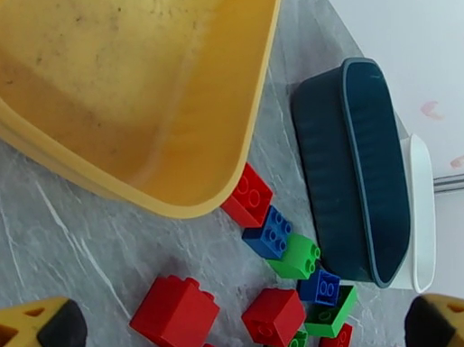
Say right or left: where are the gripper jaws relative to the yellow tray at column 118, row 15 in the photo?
right
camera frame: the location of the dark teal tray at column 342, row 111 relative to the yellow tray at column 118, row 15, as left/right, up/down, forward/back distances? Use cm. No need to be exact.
right 17 / down 6 / forward 10
